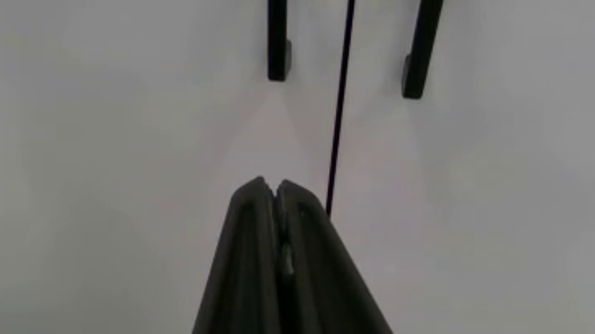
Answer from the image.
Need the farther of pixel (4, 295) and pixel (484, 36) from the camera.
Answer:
Pixel (4, 295).
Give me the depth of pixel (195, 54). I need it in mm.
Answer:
351mm from the camera.
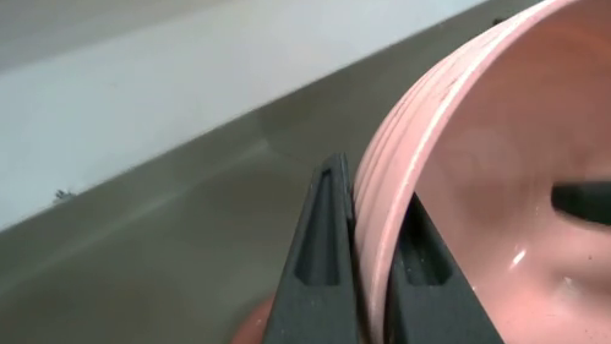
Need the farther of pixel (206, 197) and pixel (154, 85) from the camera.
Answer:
Pixel (206, 197).
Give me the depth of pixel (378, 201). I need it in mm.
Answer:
84mm from the camera.
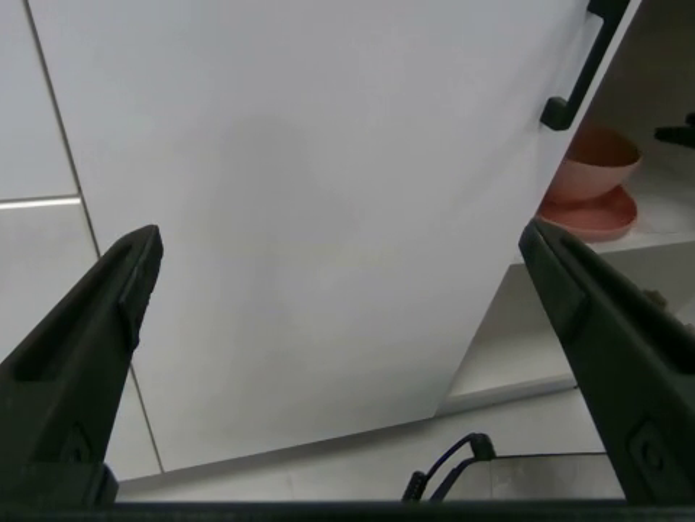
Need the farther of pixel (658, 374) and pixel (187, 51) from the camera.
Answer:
Pixel (187, 51).
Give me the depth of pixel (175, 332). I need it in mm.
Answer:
409mm from the camera.
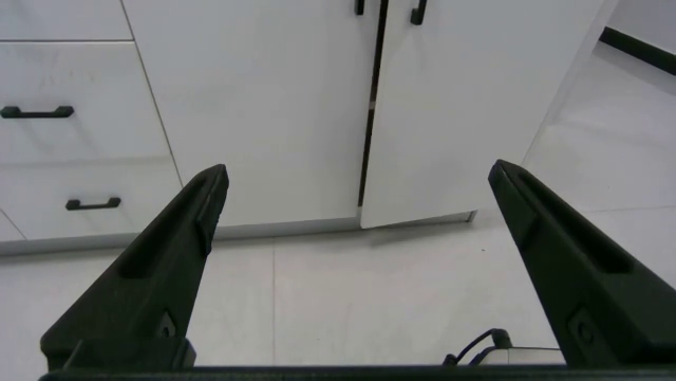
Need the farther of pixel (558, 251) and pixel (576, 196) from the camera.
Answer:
Pixel (576, 196).
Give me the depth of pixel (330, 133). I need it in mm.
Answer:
694mm from the camera.
